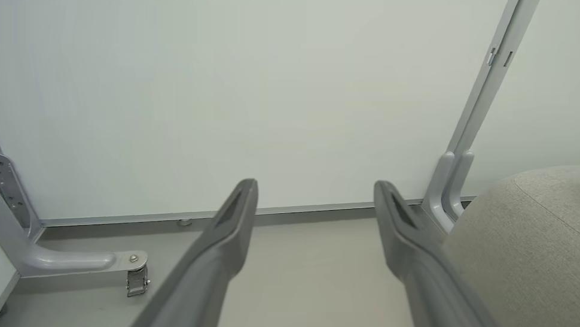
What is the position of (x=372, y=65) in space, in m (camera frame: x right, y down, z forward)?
(0.174, -0.205, 0.620)

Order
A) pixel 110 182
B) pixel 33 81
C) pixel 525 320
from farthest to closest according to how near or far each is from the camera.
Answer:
pixel 110 182 → pixel 33 81 → pixel 525 320

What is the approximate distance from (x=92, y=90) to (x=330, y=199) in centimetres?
57.2

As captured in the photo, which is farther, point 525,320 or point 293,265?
point 293,265

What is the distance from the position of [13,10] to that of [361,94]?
0.623 m

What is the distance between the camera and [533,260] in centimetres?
39.8

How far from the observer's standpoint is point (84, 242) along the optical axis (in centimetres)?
71.5

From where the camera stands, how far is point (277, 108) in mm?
629

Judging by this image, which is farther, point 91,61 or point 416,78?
point 416,78

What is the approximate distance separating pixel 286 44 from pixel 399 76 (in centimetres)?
25.8

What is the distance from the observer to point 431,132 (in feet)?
2.398

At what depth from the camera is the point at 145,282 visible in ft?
1.988

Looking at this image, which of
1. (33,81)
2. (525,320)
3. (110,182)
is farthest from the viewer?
(110,182)

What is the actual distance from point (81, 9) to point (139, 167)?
0.294 m

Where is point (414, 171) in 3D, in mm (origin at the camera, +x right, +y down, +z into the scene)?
(346, 21, 786)

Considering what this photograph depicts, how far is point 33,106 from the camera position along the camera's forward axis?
1.786 feet

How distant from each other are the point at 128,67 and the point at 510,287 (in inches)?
29.73

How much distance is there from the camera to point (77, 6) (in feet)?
1.598

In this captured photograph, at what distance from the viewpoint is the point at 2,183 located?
58.7 cm

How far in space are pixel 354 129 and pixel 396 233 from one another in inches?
24.36

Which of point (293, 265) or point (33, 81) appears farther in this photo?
point (293, 265)

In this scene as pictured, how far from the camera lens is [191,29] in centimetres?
53.3

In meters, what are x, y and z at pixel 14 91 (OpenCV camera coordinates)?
(-0.484, -0.126, 0.527)
